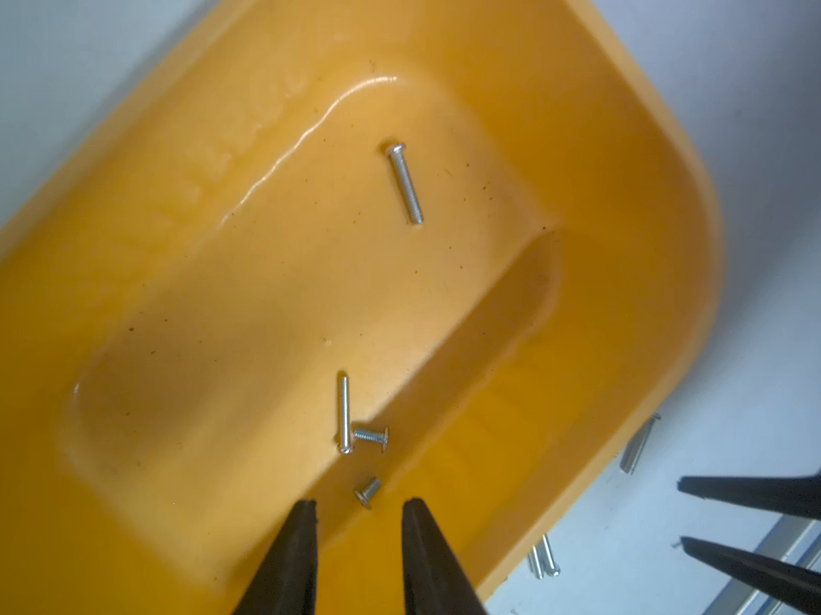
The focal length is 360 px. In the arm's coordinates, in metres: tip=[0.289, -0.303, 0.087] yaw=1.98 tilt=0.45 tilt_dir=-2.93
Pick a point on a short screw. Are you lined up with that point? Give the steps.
Short screw: at (369, 489)
Going straight down, the gripper lands at: (348, 426)
Gap right in the picture ≈ 0.011 m
Gap up in the picture ≈ -0.029 m
Picture right, in the arm's axes = (cos(yaw), sin(yaw)) = (cos(1.98), sin(1.98)) = (-0.398, 0.917)
Picture up, in the arm's axes = (-sin(yaw), cos(yaw)) = (-0.917, -0.398)
Move = gap right × picture right + gap up × picture up = 0.011 × (-0.398, 0.917) + (-0.029) × (-0.917, -0.398) = (0.022, 0.022) m
Goal = tip + move = (0.289, -0.303) + (0.022, 0.022) = (0.311, -0.281) m
Length of the move = √(0.022² + 0.022²) = 0.031 m
Lined up (within 0.02 m)? 0.031 ≥ 0.02, so no
